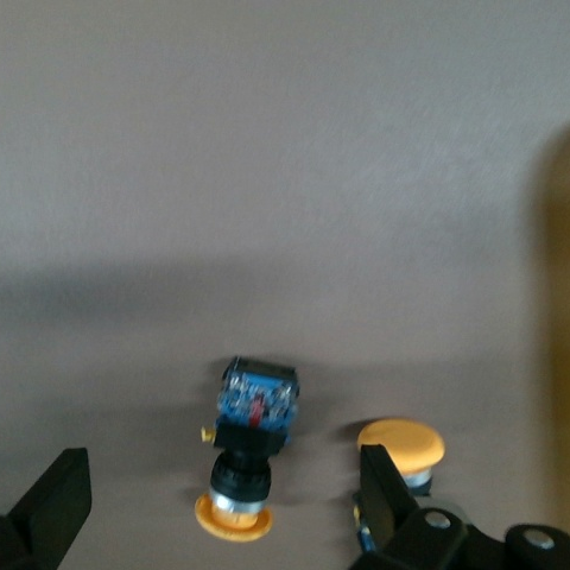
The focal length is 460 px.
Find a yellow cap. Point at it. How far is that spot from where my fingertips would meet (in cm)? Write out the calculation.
Where the fingertips would meet: at (225, 454), depth ~ 16.4 cm
Yellow cap: at (415, 445), depth ~ 21.4 cm
Forward = object depth - fingertip depth = 21.4 - 16.4 = 5.0 cm
Right of the fingertips ~ 8.5 cm
Down from the fingertips ~ 1.5 cm
Total distance = sqrt(forward**2 + right**2 + down**2) = sqrt(5.0**2 + 8.5**2 + 1.5**2) = 10.0 cm
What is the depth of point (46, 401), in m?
0.242
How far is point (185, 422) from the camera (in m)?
0.240
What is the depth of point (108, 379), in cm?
23.9
